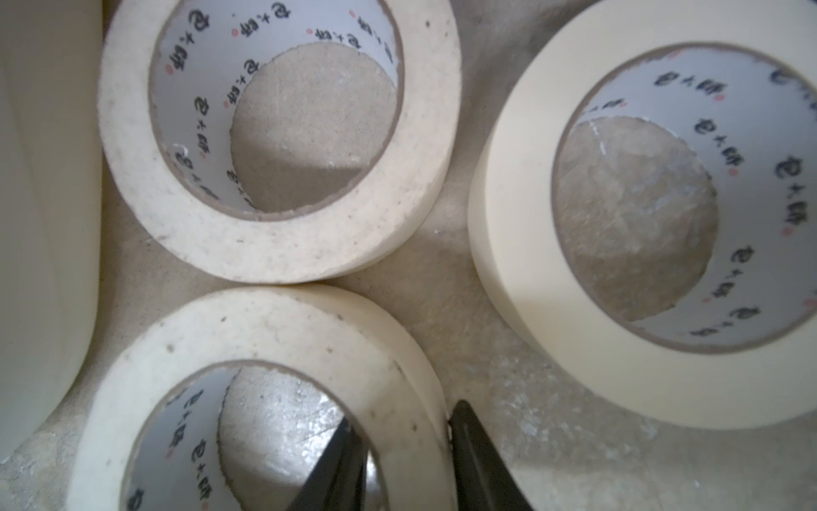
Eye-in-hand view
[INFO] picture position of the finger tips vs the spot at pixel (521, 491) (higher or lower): higher
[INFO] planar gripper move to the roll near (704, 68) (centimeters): 9.2 right / 9.6 up
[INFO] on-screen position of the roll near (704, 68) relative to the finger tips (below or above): above
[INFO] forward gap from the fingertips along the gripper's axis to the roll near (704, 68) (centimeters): 4.2
